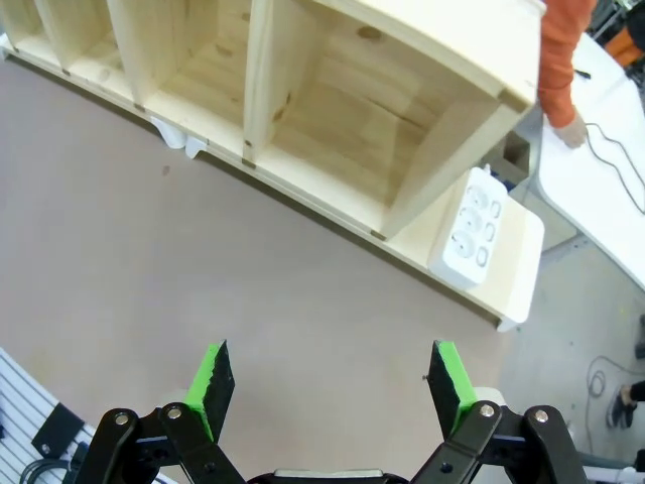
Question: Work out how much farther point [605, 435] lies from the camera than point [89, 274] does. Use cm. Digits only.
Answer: 108.8

